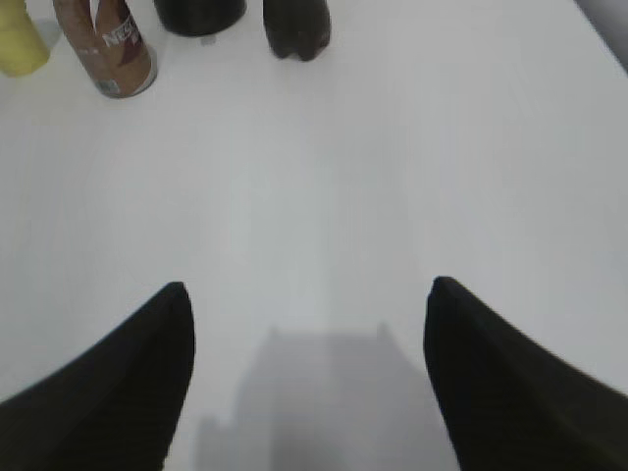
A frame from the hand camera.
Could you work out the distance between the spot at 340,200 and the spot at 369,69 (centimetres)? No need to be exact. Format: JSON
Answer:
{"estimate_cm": 15}
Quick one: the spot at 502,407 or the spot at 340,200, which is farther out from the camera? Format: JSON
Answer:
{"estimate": "spot at 340,200"}
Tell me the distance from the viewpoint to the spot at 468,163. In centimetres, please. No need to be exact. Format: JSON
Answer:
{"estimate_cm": 35}
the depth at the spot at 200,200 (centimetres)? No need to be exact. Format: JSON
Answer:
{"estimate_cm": 35}
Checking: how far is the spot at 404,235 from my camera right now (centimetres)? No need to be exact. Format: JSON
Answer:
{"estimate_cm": 31}
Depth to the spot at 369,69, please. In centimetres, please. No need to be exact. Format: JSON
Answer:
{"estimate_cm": 42}
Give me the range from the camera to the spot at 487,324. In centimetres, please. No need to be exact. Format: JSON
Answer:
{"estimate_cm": 9}
